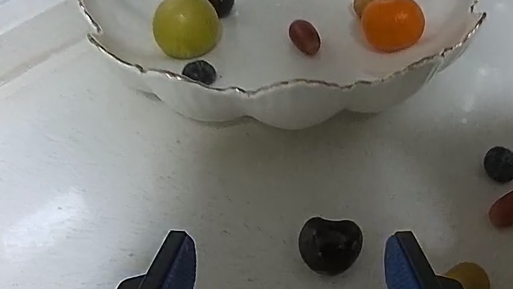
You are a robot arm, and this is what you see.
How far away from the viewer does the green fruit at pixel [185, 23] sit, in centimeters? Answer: 27.8 centimeters
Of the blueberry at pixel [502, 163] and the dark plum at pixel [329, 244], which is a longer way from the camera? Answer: The blueberry
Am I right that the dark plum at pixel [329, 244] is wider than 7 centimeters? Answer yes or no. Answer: No
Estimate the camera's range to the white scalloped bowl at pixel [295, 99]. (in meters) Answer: 0.192 meters
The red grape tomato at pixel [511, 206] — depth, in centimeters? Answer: 20.2 centimeters
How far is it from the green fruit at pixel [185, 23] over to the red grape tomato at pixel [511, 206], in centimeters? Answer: 23.5 centimeters
